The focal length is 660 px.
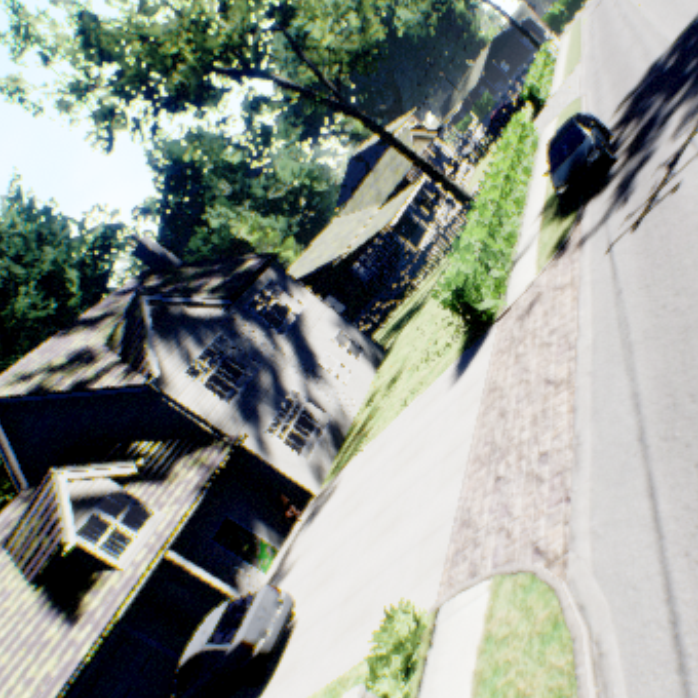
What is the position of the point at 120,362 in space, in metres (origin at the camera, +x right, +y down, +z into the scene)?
(-7.80, 0.49, 25.16)

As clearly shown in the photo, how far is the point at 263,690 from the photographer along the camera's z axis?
15227 mm

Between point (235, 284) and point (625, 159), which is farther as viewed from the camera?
point (235, 284)

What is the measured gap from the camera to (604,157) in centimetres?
1826

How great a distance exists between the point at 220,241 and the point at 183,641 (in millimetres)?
63225

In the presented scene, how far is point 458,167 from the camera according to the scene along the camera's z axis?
184ft

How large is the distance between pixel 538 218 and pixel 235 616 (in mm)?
15576

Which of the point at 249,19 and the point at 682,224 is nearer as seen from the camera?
the point at 682,224

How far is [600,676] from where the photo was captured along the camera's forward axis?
6340 millimetres

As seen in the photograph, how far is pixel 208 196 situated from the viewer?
82.7 metres

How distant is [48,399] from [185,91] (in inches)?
627

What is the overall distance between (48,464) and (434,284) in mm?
18533

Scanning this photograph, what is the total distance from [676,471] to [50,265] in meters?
61.2

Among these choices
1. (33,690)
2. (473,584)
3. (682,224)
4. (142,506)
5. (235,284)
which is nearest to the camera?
(473,584)

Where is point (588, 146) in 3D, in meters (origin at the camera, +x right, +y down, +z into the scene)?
(7.15, -6.02, 18.64)

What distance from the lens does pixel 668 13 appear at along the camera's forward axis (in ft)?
90.3

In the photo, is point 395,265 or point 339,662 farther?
point 395,265

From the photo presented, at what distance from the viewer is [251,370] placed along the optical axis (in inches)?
1064

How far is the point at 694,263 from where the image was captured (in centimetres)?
1021

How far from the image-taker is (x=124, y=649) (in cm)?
2028

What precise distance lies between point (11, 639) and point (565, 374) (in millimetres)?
15543

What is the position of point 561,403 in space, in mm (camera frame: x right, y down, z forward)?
(3815, 968, 11208)

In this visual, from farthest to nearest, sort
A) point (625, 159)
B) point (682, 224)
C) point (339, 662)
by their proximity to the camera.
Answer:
point (625, 159) → point (339, 662) → point (682, 224)
